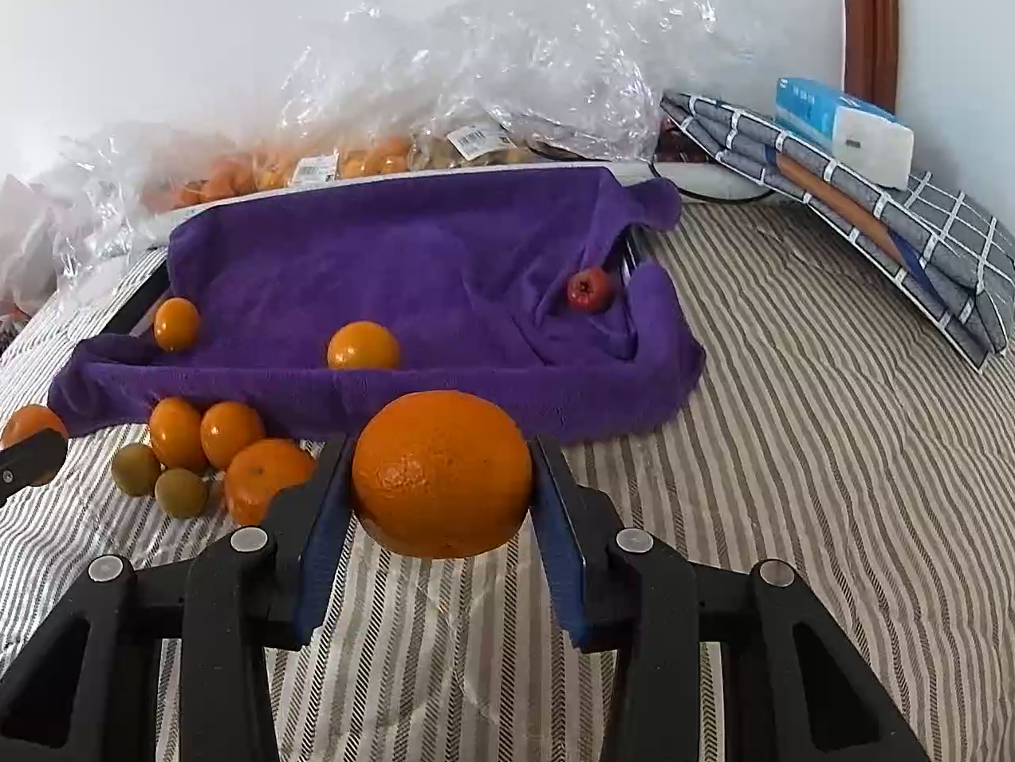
Q: The larger orange located at column 442, row 472 stays put while the small red fruit located at column 589, row 289 is moved to it. Is that move closer to the camera or farther from the camera?
Options: farther | closer
A: closer
Q: compared to the tissue box located at column 843, row 129, is the larger orange located at column 442, row 472 farther from or closer to the camera?
Options: farther | closer
A: closer
Q: Is the larger orange located at column 442, row 472 sitting left or right of the tissue box located at column 843, row 129 in the photo?
Options: right | left
A: left
Q: In relation to the tissue box located at column 843, row 129, is the small red fruit located at column 589, row 289 right or left in the image?
Options: left | right
A: left
Q: Does the larger orange located at column 442, row 472 have a width smaller than 3 inches?
Options: No | Yes
A: Yes
Q: Relative to the photo, should the larger orange located at column 442, row 472 be pushed down or up so it arrives at the small red fruit located at column 589, row 289?
Options: up | down
A: up
Q: With respect to the tissue box located at column 843, row 129, does the larger orange located at column 442, row 472 appear down or up in the frame?
Options: up | down
A: down
